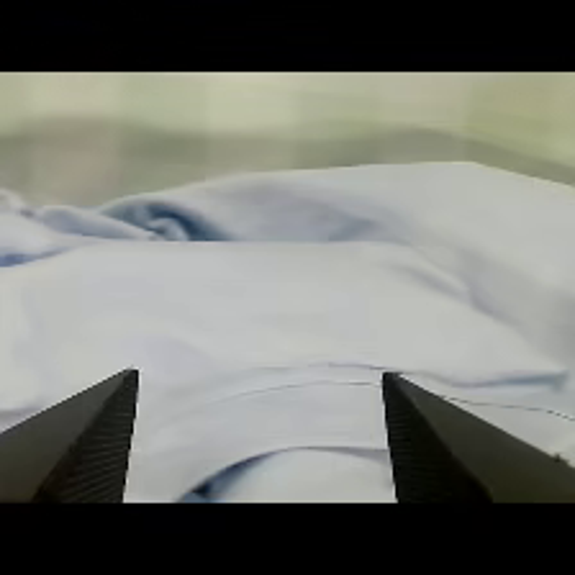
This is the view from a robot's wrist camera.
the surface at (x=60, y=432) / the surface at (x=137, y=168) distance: 213 millimeters.
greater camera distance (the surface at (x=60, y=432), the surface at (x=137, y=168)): The surface at (x=137, y=168).
